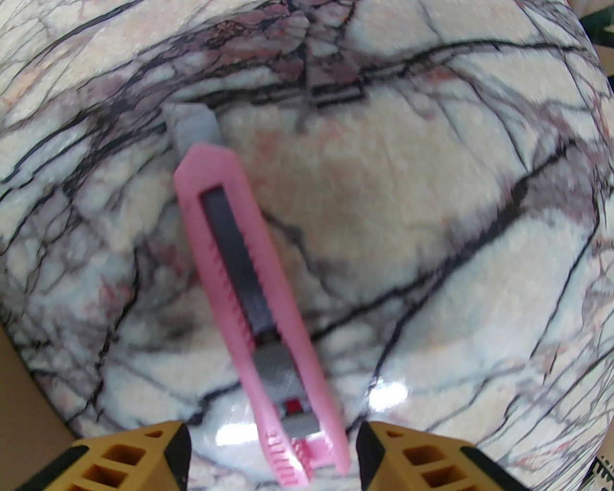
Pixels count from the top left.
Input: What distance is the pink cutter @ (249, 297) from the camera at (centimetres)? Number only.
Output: 10.7
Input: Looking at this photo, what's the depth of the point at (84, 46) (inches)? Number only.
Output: 4.2
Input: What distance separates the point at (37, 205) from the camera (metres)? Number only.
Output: 0.118
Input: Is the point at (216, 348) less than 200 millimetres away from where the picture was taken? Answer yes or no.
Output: yes
